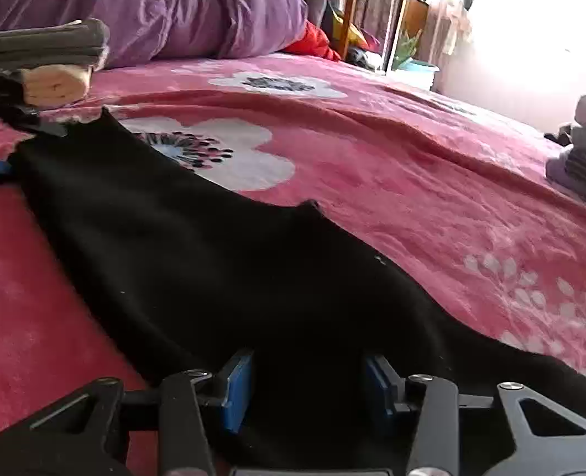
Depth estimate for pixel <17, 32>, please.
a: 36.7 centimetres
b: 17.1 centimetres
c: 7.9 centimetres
a
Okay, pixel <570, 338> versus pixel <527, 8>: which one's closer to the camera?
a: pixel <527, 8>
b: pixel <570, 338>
b
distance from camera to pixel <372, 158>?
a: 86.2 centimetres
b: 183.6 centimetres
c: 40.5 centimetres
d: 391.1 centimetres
c
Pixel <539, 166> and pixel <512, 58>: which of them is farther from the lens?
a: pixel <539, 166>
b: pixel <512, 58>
b
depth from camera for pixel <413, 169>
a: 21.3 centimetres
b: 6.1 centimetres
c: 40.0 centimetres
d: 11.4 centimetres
c
